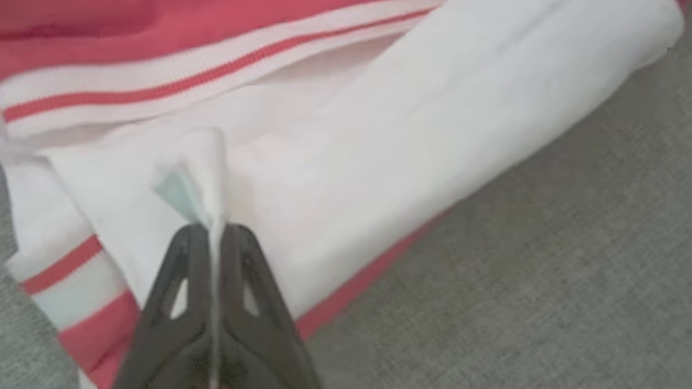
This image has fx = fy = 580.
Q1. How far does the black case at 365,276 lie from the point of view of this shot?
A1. I don't see any black case in this image.

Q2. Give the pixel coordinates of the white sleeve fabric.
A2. 354,135

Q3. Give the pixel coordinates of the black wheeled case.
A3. I can't see the black wheeled case here.

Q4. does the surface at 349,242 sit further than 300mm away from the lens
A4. nope

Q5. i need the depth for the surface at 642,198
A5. 176mm

